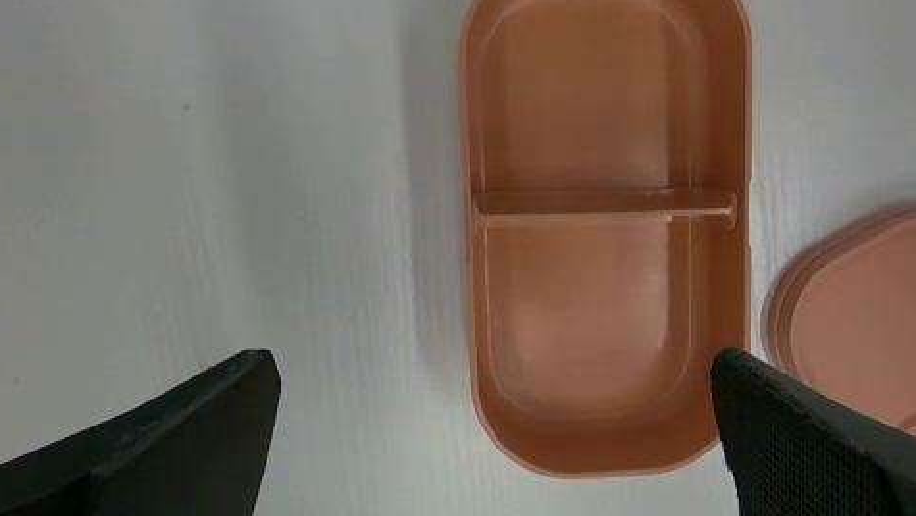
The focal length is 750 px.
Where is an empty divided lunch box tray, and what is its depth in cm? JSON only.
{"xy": [609, 201], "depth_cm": 28.9}
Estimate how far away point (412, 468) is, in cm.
31.4
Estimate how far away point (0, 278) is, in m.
0.293
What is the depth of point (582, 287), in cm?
30.5
